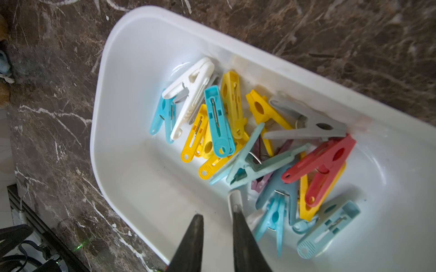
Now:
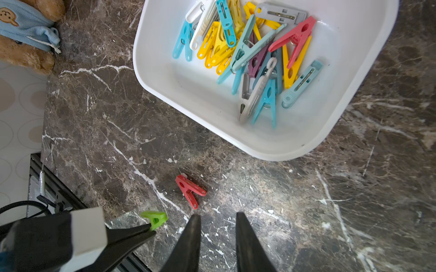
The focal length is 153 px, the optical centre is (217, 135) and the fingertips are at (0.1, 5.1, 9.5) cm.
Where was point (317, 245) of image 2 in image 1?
out of view
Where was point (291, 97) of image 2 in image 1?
[308, 251]
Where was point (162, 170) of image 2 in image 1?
[149, 248]
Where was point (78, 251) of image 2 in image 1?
out of view
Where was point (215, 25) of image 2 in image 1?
[204, 113]
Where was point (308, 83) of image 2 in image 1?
[336, 233]
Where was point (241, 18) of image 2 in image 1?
[243, 121]
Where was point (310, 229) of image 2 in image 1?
out of view
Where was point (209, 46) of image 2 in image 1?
[198, 142]
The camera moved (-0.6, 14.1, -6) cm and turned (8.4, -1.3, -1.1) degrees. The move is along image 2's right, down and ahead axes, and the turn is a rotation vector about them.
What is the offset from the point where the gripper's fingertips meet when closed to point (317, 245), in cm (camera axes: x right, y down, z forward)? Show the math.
In image 1: out of view, so can't triangulate
Depth by eye ≈ 18.3 cm
Right of the camera ≈ 12.0 cm
Down from the camera ≈ 12.4 cm
From the fingertips = (right, down, depth) − fingertips = (12.0, 12.4, 18.3) − (0.1, 5.1, 9.5) = (11.9, 7.3, 8.8) cm
Between the fingers? no
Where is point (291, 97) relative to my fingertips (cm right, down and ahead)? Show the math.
In image 1: (308, 251)
Lens distortion: small
Corrected for the turn = (308, 251) rotated by (-8.4, 1.3, 1.1) degrees = (323, 296)
Parallax in y = 296 − 97 = 199 px
Pixels from centre = 296 − 135 = 161 px
Depth = (focal length × move down − pixels from centre × move ahead) / parallax = (153 × 14.1 − 161 × (-6)) / 199 = (2157.3 − (-966)) / 199 = 3123.3 / 199 = 15.7 cm
Right of the camera ≈ 7.6 cm
Down from the camera ≈ -3.6 cm
From the fingertips = (right, down, depth) − fingertips = (7.6, -3.6, 15.7) − (0.1, 5.1, 9.5) = (7.5, -8.7, 6.2) cm
Between the fingers? no
